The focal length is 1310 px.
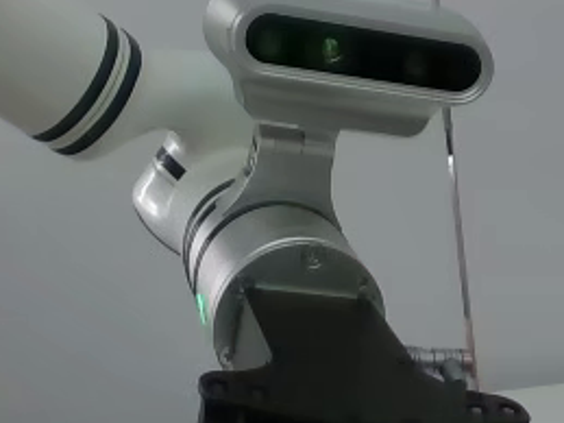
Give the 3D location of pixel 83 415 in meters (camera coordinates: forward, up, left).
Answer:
(0.895, -0.138, 0.134)

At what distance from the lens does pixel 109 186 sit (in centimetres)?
87.1

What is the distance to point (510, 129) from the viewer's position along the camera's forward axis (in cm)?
87.2

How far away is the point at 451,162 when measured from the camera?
874 millimetres

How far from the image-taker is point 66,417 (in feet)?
2.94

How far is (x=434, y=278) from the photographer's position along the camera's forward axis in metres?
0.89

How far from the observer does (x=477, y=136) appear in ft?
2.86

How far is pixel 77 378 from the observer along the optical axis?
2.921 ft

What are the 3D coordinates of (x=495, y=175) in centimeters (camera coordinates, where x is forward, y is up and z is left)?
(87.6, 2.4, -14.2)

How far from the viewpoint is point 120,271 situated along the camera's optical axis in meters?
0.88

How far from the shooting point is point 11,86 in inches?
19.86
